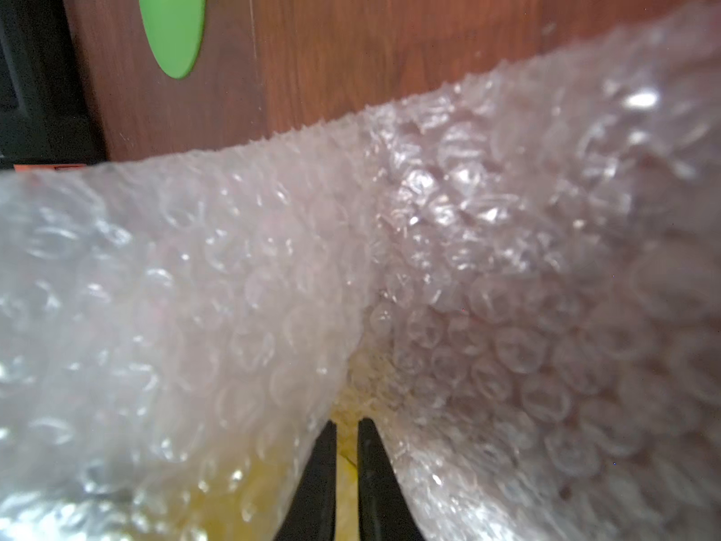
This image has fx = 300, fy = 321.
* **depth reading for the spot at (417, 468):** 0.099m
* **the spot at (98, 107) depth estimate:** 0.231m
* **estimated depth of the spot at (119, 112):** 0.201m
* **foreground pick, the spot at (106, 91) vs the spot at (411, 39):** the spot at (411, 39)
* **distance from camera to the spot at (552, 61):** 0.053m
